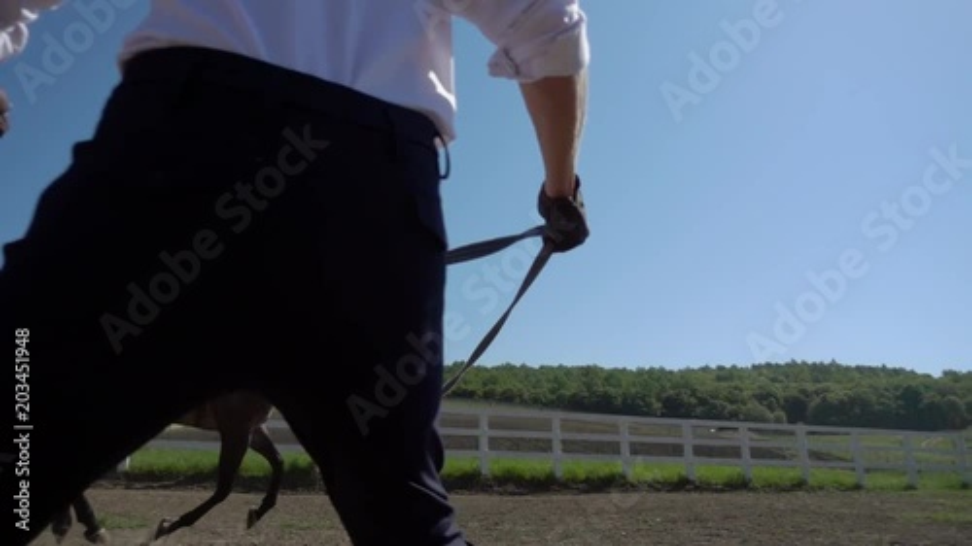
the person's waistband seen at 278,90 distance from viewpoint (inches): 57.3
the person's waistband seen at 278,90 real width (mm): 42
